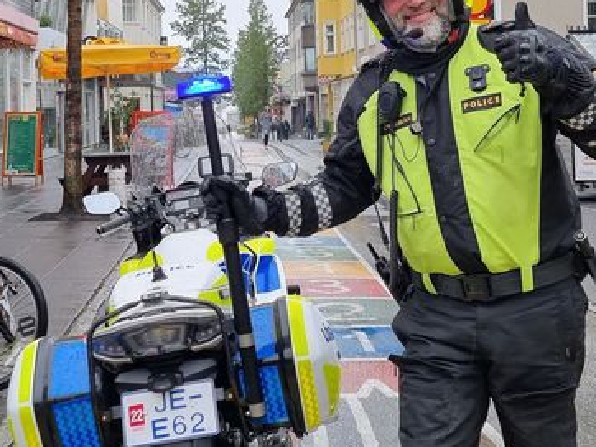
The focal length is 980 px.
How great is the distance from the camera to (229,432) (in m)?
2.92

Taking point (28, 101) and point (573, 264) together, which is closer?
point (573, 264)

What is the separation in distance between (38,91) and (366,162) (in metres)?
29.8

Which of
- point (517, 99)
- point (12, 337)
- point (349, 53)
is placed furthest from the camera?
point (349, 53)

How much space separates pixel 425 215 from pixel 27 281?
3887mm

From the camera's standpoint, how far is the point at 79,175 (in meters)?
14.6

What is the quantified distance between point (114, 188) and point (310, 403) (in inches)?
482

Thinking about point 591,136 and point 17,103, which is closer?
point 591,136

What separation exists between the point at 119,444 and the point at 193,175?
225cm

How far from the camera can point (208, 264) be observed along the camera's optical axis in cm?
347

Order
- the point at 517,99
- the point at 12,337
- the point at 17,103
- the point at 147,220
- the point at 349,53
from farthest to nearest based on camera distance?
the point at 349,53
the point at 17,103
the point at 12,337
the point at 147,220
the point at 517,99

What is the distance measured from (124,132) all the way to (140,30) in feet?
169

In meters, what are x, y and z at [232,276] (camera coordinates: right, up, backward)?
(-0.19, -0.15, -2.80)

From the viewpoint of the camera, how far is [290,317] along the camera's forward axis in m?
2.90

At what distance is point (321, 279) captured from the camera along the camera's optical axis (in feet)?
31.4

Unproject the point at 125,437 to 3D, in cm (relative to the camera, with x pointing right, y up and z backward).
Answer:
(-47, -58, -272)

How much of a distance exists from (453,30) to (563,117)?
0.40m

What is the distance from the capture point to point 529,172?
261cm

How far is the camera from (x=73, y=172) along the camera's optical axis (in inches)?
572

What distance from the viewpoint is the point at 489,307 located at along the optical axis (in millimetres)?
2608

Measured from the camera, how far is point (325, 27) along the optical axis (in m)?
58.9

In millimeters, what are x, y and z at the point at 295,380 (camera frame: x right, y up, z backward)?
(-9, -448, -2881)

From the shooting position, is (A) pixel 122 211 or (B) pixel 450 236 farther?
(A) pixel 122 211
